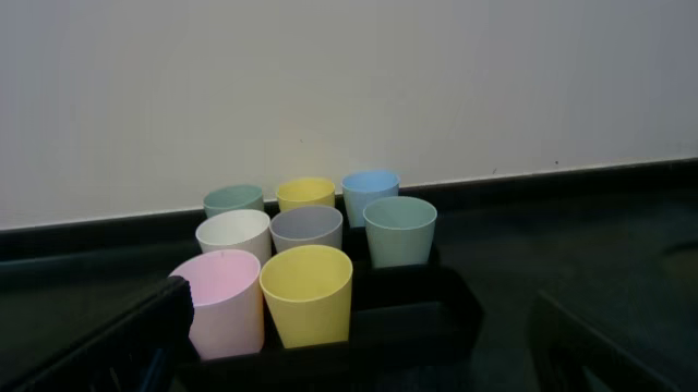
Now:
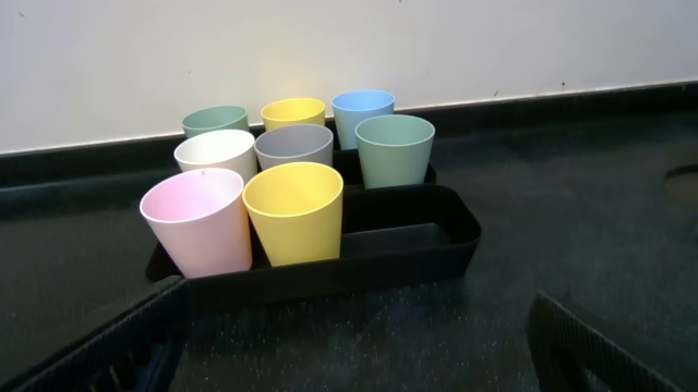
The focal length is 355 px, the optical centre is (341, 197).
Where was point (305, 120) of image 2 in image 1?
[317, 200]
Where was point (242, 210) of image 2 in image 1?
[258, 293]
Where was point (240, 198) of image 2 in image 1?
[257, 282]
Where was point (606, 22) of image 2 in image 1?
[590, 110]
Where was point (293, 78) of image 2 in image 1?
[306, 161]
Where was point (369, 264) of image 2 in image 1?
[377, 346]
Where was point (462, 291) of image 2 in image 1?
[469, 374]
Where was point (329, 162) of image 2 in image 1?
[339, 244]
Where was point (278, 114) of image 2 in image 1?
[292, 195]
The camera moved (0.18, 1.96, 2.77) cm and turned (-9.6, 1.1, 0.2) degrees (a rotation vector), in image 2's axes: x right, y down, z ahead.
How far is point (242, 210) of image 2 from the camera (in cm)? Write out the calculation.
Match in image 1: (258, 293)
Lens distortion: small
Without the rotation = (258, 293) rotated by (9.6, -1.1, -0.2) degrees = (254, 232)
Parallax in y = 232 - 210 = 22 px
Pixels from centre = 232 - 197 = 35 px
Depth = (focal length * move down - pixels from centre * move ahead) / parallax = (355 * 1.96 - 35 * 2.77) / 22 = (695.8 - 96.95) / 22 = 598.85 / 22 = 27.2 cm
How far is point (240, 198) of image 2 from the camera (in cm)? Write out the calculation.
Match in image 1: (257, 282)
Lens distortion: small
Without the rotation = (257, 282) rotated by (9.6, -1.1, -0.2) degrees = (252, 222)
Parallax in y = 222 - 198 = 24 px
Pixels from centre = 222 - 197 = 25 px
Depth = (focal length * move down - pixels from centre * move ahead) / parallax = (355 * 1.96 - 25 * 2.77) / 24 = (695.8 - 69.25) / 24 = 626.55 / 24 = 26.1 cm
